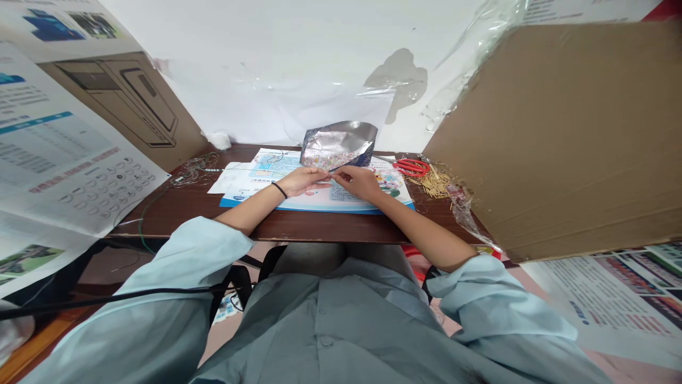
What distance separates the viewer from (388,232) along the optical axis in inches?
13.30

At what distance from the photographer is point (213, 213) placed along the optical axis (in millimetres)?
344

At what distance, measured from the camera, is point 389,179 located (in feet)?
1.480

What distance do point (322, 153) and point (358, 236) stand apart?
32.8cm

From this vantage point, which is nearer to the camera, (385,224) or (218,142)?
(385,224)

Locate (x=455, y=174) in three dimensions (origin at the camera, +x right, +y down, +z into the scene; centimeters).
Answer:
(30.5, -6.3, 44.3)

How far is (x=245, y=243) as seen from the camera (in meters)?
0.272

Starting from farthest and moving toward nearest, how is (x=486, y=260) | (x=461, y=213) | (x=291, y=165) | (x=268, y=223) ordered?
(x=291, y=165)
(x=461, y=213)
(x=268, y=223)
(x=486, y=260)

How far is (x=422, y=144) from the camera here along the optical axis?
0.545 m

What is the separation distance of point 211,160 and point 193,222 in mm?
312

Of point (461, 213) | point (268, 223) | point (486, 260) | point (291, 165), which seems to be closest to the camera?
point (486, 260)

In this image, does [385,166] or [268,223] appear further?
[385,166]

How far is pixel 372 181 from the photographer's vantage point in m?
0.334

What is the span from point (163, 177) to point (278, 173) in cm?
26.3

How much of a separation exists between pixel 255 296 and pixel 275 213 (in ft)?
1.031

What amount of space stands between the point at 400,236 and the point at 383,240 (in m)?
0.038

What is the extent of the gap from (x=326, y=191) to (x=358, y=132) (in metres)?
0.264

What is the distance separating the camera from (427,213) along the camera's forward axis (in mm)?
385

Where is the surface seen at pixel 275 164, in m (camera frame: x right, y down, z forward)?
(-0.178, -0.105, 0.475)

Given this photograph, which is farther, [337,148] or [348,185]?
[337,148]

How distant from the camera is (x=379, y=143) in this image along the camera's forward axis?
0.547m

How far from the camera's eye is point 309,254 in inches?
17.63

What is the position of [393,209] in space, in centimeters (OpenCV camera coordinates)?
(10.3, 4.3, 32.2)
